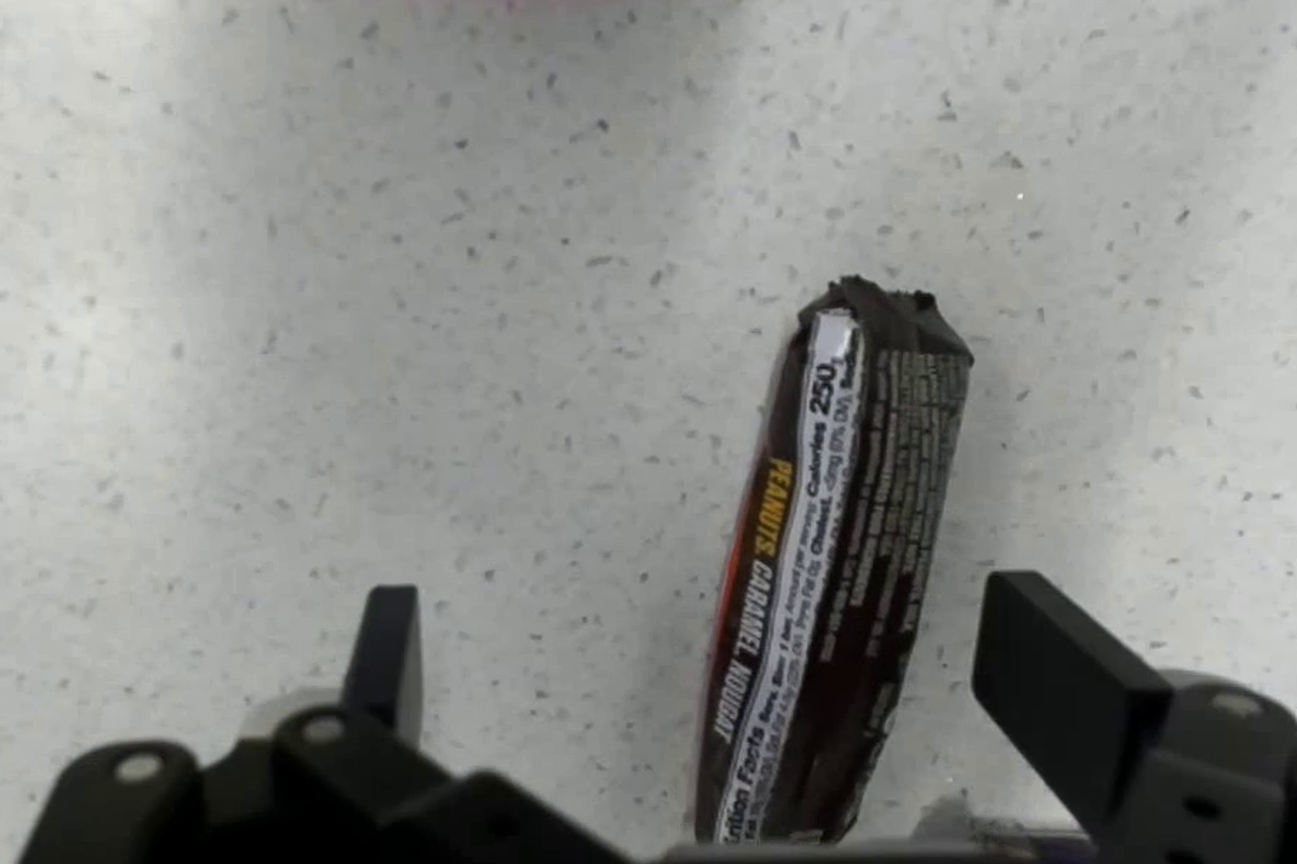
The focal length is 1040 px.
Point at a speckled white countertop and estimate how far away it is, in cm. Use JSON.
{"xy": [296, 359], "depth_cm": 19.1}
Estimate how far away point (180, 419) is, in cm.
19.3
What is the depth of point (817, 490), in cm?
18.7
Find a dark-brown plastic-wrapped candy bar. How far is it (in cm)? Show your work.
Position in the image: (839, 571)
Endpoints: (731, 549), (924, 591)
Size in the image = sqrt((924 - 731)**2 + (591 - 549)**2) = 198 px
Physical size ~ 3.6 cm
Distance from the camera = focal length * physical size / size in the image = 1040 * 3.6 / 198 = 18.9 cm
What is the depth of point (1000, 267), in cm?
20.1
